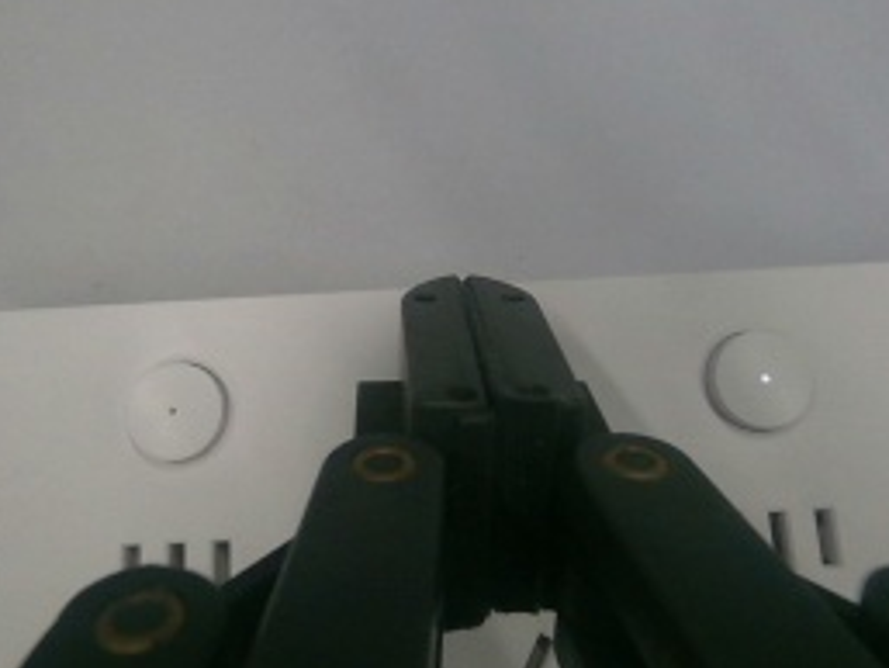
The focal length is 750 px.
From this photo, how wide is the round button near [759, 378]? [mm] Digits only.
15

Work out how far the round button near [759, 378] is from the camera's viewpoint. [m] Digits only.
0.107

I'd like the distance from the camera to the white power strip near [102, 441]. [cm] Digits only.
10.9

